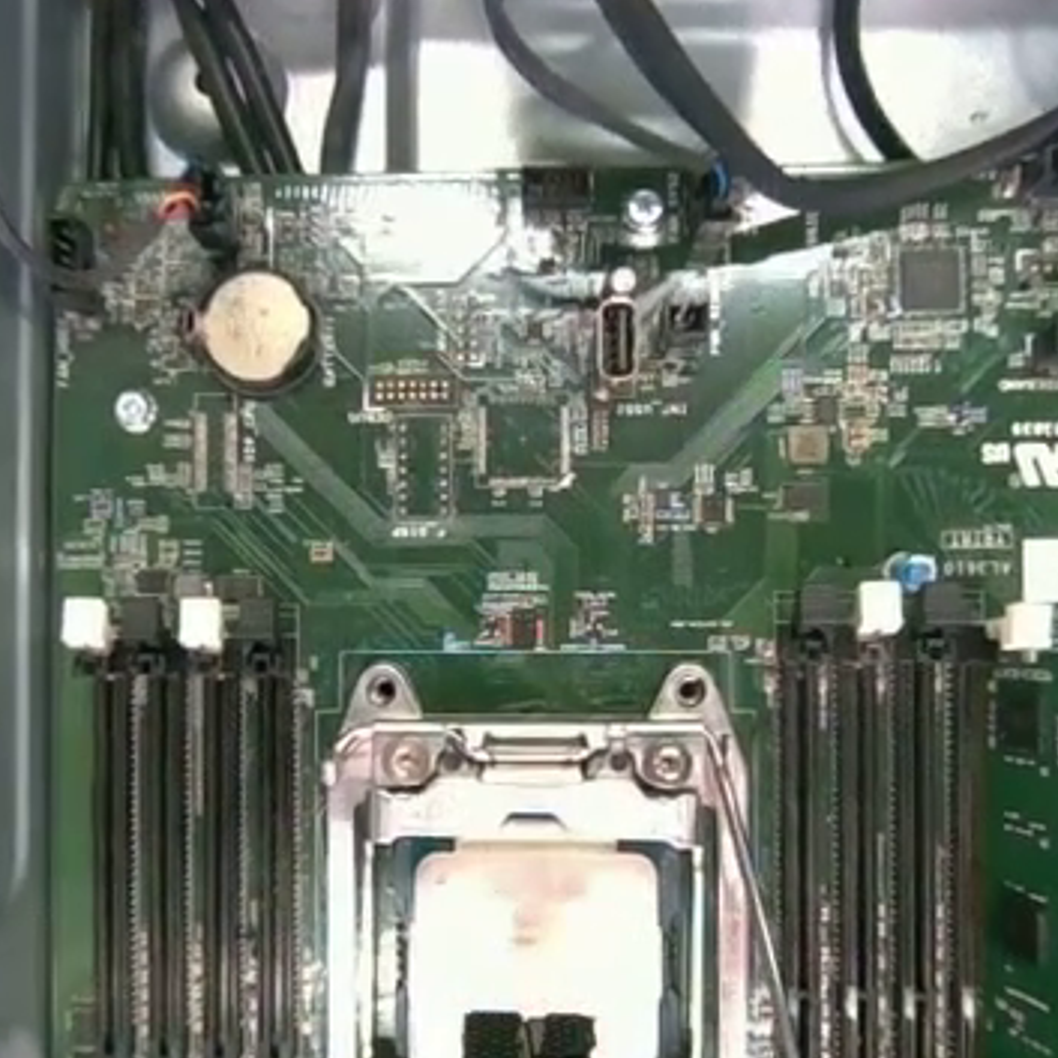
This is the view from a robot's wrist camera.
The distance of the coin battery at x=253, y=328 from the cpu cover at x=531, y=759 is about 9.2 cm.
From the image, the width of the coin battery at x=253, y=328 is estimated at 2.1 cm.
Looking through the camera, the cpu cover at x=531, y=759 is about 21.0 cm away.
